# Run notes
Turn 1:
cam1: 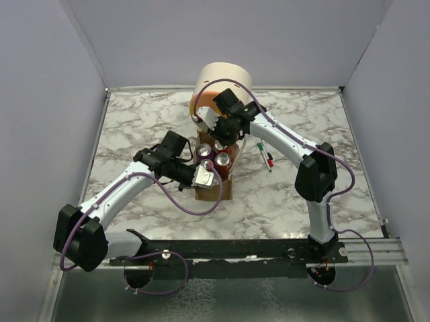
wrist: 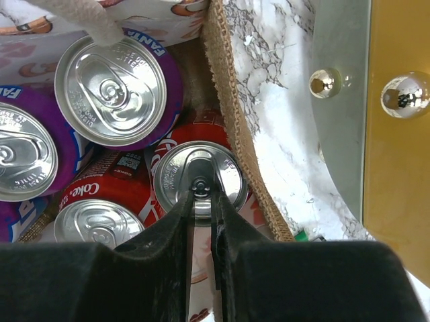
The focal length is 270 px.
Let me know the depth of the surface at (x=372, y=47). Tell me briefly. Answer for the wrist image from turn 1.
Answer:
I'd estimate 0.152 metres.
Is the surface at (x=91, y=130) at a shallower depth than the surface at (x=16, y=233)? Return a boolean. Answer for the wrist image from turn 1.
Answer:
True
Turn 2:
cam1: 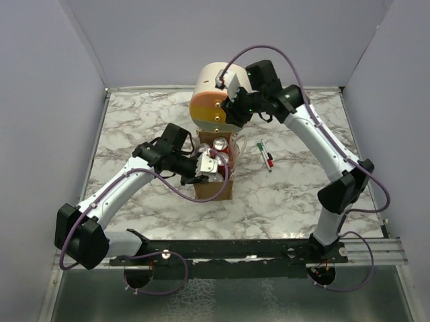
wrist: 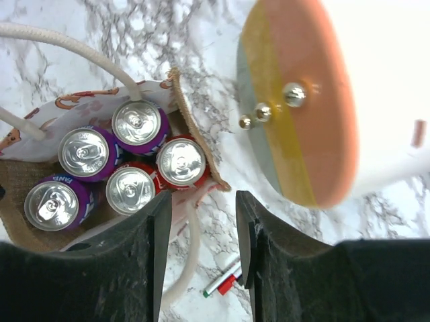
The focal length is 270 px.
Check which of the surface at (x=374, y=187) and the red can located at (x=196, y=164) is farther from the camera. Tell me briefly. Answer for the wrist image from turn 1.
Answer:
My answer is the surface at (x=374, y=187).
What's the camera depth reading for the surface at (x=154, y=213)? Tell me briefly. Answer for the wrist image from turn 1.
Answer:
Depth: 0.155 metres.
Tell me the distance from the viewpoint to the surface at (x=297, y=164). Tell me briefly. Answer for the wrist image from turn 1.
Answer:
Roughly 0.284 metres from the viewpoint.
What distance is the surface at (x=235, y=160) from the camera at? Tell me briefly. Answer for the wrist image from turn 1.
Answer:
0.140 metres from the camera.
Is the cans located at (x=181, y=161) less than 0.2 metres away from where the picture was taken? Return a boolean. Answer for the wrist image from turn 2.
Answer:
False
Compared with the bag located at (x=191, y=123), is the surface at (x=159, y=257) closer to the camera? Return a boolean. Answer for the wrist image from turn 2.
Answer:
True
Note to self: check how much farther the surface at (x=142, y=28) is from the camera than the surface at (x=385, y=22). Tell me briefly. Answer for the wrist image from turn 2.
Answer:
Something like 0.224 metres.
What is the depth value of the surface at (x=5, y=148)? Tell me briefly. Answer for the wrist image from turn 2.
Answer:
The surface at (x=5, y=148) sits about 0.256 metres away.
